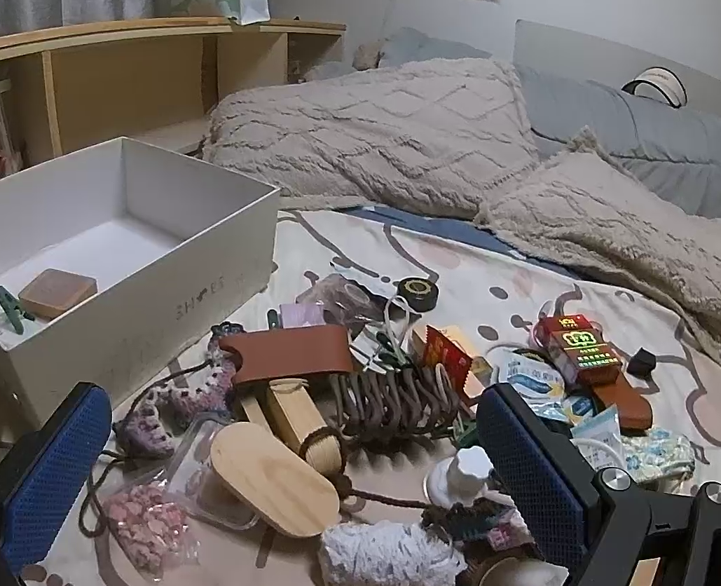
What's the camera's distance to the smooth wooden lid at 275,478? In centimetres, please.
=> 24.1 centimetres
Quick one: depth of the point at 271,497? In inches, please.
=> 9.2 inches
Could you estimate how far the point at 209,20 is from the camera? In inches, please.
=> 28.8 inches
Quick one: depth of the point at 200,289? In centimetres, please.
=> 35.5 centimetres
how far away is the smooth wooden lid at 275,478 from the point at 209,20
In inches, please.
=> 34.5 inches
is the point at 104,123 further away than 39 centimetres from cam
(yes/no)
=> Yes
